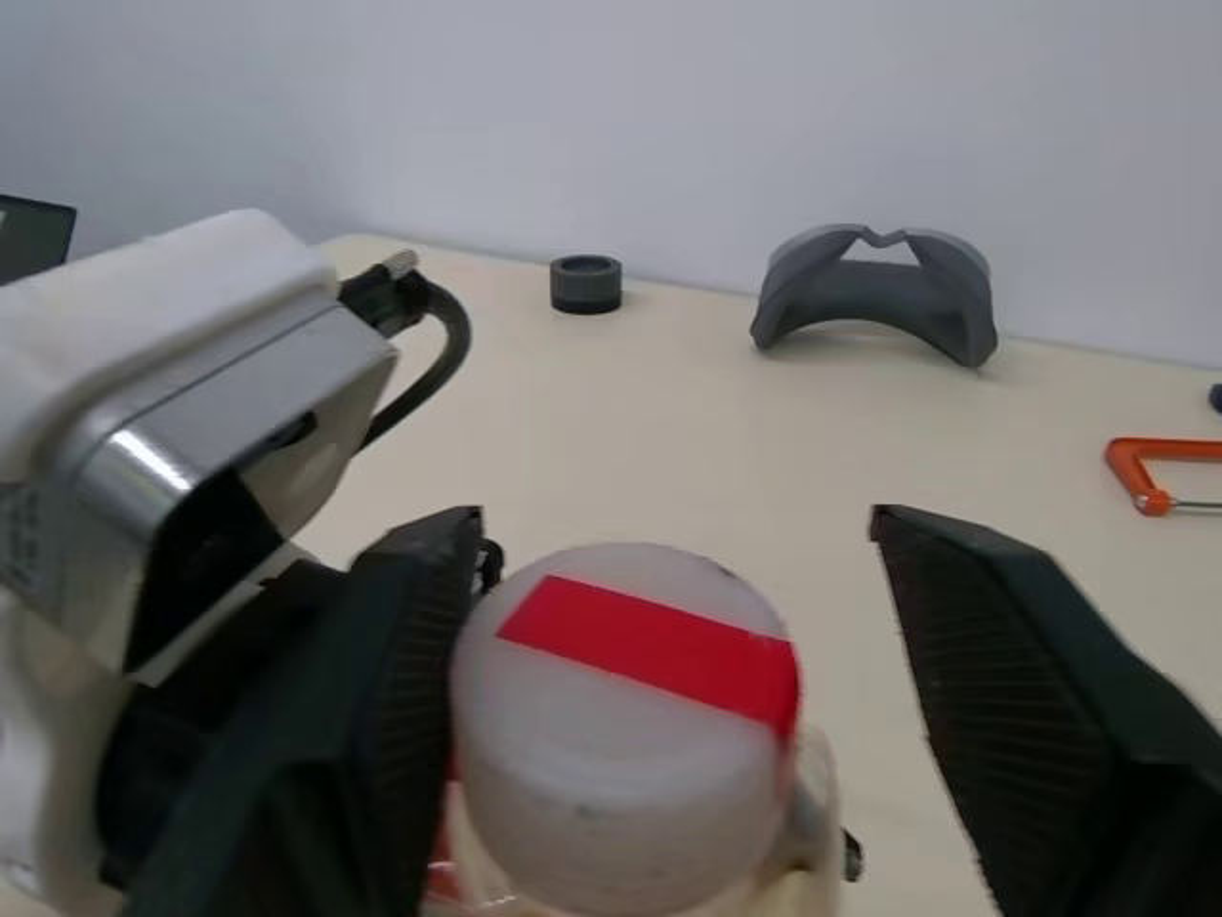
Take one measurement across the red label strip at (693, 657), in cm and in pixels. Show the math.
Actual size: about 3.3 cm
Edge pixels: (528, 596), (796, 696)
Apparent size = sqrt((796 - 528)^2 + (696 - 596)^2) = 286 px
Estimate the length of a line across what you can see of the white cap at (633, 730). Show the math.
Actual size: about 3.5 cm
Edge pixels: (457, 730), (791, 730)
Apparent size = 791 - 457 = 334 px
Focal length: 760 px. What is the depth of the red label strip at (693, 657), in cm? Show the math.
Depth = focal length * actual size / apparent size = 760 * 3.3 / 286 = 8.8 cm
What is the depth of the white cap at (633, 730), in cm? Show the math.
Depth = focal length * actual size / apparent size = 760 * 3.5 / 334 = 8.0 cm
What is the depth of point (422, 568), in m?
0.080
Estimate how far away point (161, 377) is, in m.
0.079
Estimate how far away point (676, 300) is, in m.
0.653
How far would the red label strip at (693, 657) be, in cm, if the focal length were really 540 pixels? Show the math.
Depth = focal length * actual size / apparent size = 540 * 3.3 / 286 = 6.2 cm
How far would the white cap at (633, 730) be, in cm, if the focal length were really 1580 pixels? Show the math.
Depth = focal length * actual size / apparent size = 1580 * 3.5 / 334 = 16.6 cm
